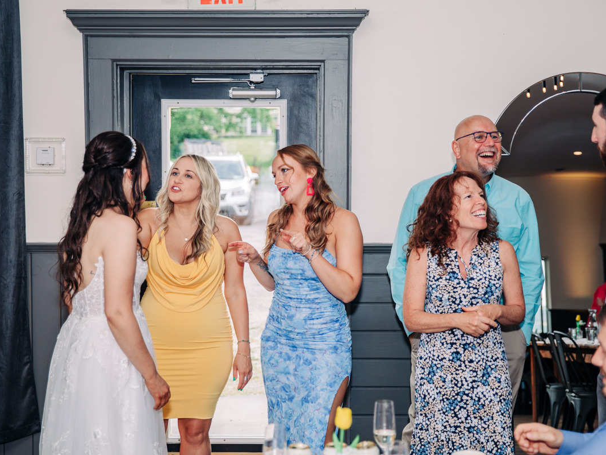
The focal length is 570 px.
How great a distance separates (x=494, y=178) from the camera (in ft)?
9.31

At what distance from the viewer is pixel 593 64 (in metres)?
3.23

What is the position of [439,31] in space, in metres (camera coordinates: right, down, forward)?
(0.78, -1.12, 3.24)

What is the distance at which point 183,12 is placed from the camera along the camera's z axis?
10.4 feet

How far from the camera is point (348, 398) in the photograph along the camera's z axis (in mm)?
3208

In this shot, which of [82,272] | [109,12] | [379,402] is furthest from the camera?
[109,12]

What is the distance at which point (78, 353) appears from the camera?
199 cm

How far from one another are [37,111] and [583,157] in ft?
19.9

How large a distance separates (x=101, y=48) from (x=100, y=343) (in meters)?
1.91

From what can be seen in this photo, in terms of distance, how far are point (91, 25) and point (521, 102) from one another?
8.09 ft

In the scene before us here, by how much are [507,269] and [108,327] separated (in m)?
1.55

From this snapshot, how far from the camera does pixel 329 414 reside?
2.37 m

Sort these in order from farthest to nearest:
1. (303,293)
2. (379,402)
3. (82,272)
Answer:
(303,293)
(82,272)
(379,402)

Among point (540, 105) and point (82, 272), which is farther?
point (540, 105)

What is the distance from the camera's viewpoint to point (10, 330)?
3117mm

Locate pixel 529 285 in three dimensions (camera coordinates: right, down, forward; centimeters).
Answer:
(110, 28, 273)

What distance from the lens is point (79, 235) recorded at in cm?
197

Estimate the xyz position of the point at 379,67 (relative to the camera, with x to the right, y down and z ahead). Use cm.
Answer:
(44, -91, 324)

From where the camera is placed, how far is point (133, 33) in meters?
3.22

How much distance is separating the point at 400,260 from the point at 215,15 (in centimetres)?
168

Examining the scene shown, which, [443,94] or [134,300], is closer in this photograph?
[134,300]

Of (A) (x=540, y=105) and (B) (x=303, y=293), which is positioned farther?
(A) (x=540, y=105)

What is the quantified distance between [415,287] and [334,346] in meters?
0.44
